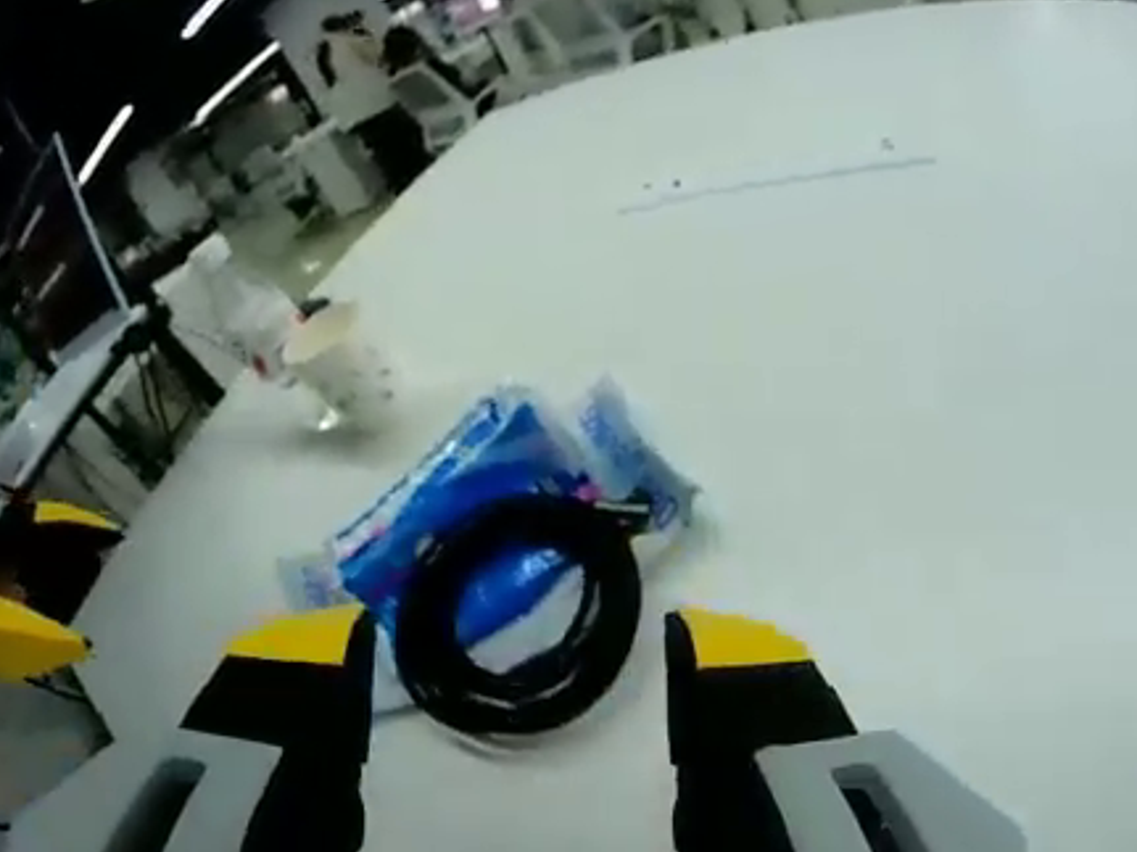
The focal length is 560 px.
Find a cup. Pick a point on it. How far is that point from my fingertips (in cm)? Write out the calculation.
Where the fingertips would meet: at (550, 577), depth ≈ 12.8 cm
Cup: at (331, 357), depth ≈ 35.5 cm
Forward = object depth - fingertip depth = 35.5 - 12.8 = 22.7 cm
Right of the fingertips ≈ -12.5 cm
Down from the fingertips ≈ -5.0 cm
Distance = sqrt(forward^2 + right^2 + down^2) = sqrt(22.7^2 + (-12.5)^2 + (-5.0)^2) = 26.4 cm
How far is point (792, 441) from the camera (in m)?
0.234
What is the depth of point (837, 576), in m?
0.176
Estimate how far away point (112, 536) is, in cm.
20.9
